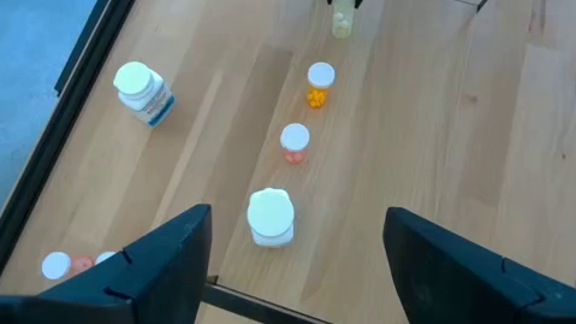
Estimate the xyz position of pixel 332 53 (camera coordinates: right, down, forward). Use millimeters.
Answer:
(52, -130, 468)

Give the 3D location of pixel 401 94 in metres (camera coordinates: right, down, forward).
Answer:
(0.129, -0.078, 0.456)

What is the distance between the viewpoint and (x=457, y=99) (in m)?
0.46

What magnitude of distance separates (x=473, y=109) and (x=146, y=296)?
0.51 meters

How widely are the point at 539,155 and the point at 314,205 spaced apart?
287mm

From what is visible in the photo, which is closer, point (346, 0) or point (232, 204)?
point (346, 0)

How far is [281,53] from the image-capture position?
516mm

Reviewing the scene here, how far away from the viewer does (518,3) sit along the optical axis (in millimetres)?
543

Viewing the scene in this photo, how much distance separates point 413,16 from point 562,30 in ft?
0.71

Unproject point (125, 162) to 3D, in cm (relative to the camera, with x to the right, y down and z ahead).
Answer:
(-20.4, 0.0, 47.4)

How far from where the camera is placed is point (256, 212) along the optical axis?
1.085 ft

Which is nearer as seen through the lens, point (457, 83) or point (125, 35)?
point (457, 83)

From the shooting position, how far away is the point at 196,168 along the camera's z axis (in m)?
0.47

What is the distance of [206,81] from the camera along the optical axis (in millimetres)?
505

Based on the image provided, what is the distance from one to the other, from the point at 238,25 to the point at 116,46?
0.561ft

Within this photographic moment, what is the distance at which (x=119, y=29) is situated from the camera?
0.52 m

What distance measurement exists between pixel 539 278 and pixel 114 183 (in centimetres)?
47.5

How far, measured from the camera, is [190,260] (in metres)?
0.08

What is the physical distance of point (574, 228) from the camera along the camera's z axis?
0.46 metres

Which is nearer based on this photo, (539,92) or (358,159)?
(358,159)

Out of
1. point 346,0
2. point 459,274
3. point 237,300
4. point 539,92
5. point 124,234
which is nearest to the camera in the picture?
point 459,274

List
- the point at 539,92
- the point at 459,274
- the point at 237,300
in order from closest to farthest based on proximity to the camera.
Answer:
the point at 459,274 → the point at 237,300 → the point at 539,92

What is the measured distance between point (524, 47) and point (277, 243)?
0.43 metres
